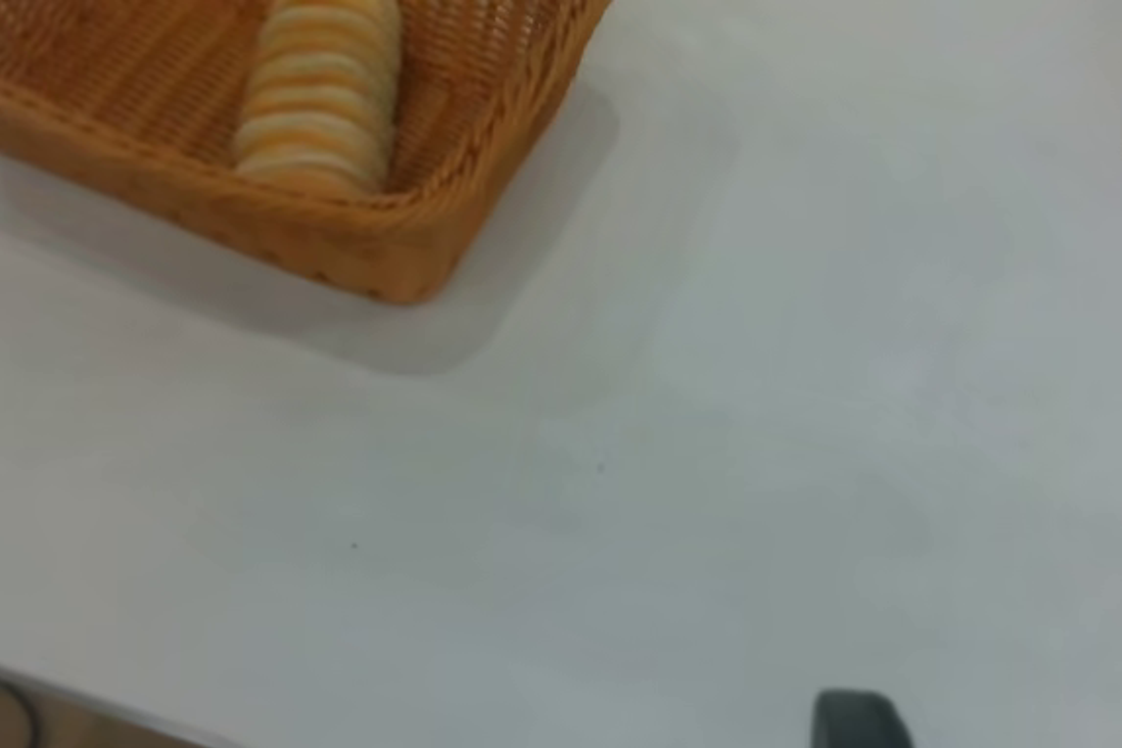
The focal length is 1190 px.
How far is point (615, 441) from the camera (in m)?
0.490
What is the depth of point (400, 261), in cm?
48.2
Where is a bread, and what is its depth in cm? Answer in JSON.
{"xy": [324, 89], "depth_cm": 51.3}
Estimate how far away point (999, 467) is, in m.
0.499
